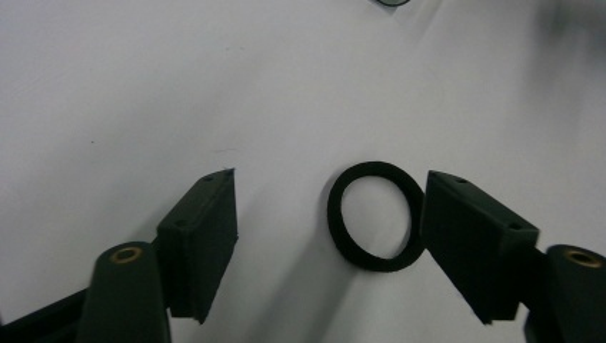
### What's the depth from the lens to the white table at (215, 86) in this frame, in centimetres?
15 centimetres

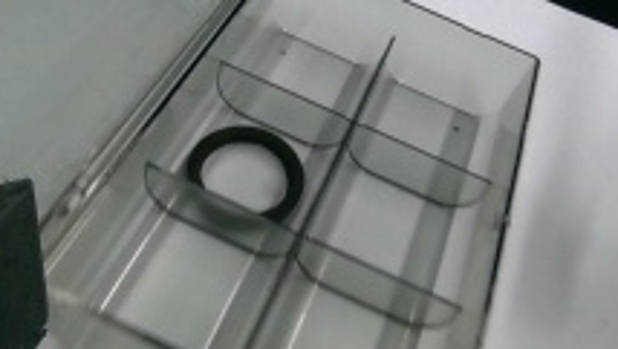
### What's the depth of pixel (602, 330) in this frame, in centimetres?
25 centimetres

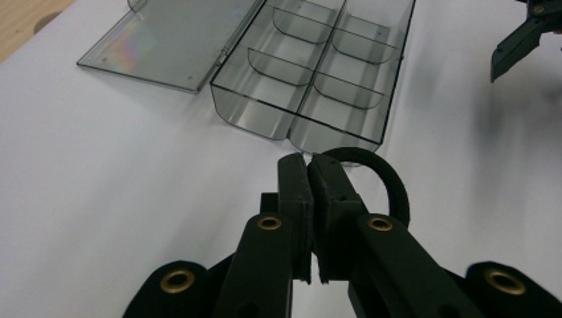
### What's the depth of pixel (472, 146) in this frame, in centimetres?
25 centimetres

